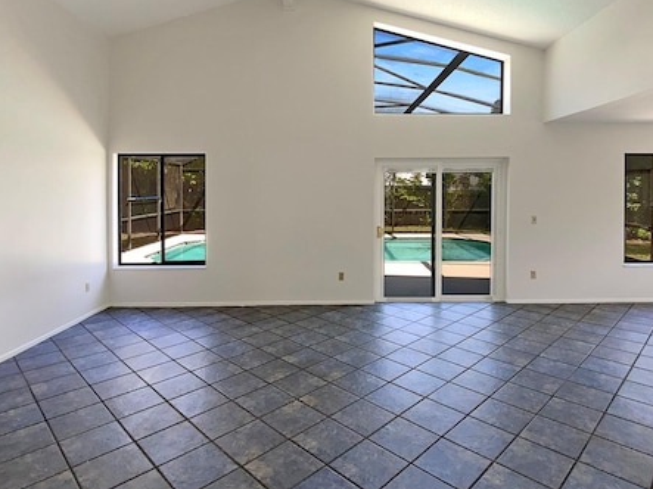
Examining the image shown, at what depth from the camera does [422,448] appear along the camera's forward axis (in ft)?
7.19

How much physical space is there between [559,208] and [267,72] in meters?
4.17

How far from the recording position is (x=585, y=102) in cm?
458

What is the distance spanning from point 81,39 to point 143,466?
16.0 ft

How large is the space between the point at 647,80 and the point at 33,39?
5.57 m

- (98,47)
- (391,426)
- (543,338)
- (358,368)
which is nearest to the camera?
(391,426)

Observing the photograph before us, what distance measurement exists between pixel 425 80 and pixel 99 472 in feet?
18.3

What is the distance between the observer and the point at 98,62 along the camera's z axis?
5.43 meters

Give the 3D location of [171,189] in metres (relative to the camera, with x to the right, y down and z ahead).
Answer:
(-2.01, -0.70, 5.80)

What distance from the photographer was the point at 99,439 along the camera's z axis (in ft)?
7.85

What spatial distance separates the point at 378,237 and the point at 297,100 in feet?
6.69

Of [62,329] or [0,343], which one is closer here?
[0,343]

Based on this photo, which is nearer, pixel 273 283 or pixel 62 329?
pixel 62 329

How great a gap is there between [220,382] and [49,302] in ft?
7.92

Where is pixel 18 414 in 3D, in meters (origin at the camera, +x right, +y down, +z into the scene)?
(-1.94, 1.09, 2.73)

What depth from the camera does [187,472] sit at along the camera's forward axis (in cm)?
206

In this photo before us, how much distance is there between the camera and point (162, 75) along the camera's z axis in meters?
5.65

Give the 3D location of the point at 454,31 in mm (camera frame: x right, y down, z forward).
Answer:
(1659, -2699, 5593)

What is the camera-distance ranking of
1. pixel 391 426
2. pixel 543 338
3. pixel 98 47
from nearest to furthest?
pixel 391 426, pixel 543 338, pixel 98 47

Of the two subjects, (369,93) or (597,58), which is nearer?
(597,58)

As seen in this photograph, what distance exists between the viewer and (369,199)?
18.4ft

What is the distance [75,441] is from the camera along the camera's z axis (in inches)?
93.8

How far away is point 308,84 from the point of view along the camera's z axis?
5.62m
